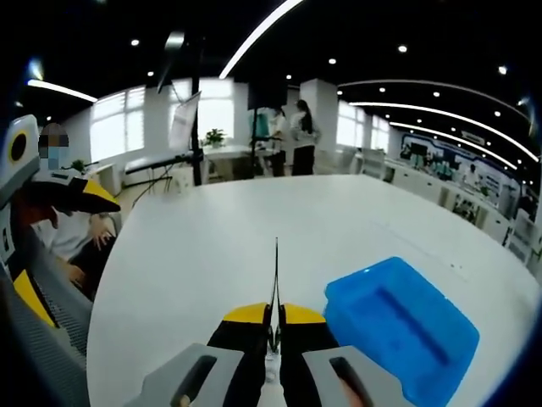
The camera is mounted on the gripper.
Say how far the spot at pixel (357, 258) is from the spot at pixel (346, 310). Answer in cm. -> Around 16.4 cm.
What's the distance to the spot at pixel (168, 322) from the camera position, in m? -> Estimated at 0.146 m.
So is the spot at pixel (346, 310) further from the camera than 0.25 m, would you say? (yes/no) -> no
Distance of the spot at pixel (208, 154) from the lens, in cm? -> Its depth is about 182.7 cm.
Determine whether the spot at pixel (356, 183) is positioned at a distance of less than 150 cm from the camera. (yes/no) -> yes
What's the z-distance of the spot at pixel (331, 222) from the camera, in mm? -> It's 380 mm away.
